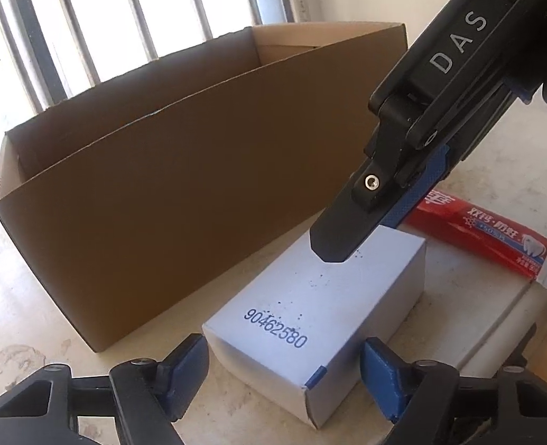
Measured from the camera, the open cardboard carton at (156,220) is 19.2 centimetres away.
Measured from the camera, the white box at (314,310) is 14.1 centimetres away.
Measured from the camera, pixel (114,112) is 34.0 centimetres away.
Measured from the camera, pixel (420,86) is 9.1 centimetres away.
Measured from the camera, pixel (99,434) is 16.1 centimetres away.
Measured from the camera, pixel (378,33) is 23.0 centimetres away.
